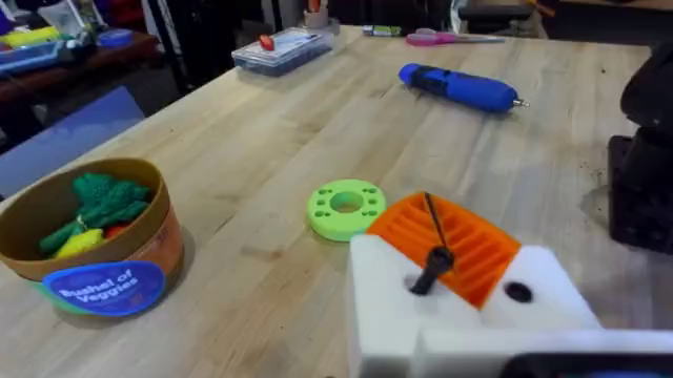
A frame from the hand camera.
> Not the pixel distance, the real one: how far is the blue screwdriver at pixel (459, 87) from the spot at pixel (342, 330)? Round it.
44 centimeters
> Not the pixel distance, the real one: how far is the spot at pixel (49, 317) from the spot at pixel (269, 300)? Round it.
21 centimeters
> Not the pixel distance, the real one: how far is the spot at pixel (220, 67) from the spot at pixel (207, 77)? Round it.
12 centimeters
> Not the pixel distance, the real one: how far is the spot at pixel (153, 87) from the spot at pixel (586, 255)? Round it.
324 centimeters
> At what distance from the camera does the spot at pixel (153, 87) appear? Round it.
301 centimeters
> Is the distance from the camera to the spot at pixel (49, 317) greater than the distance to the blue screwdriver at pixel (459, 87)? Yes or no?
no
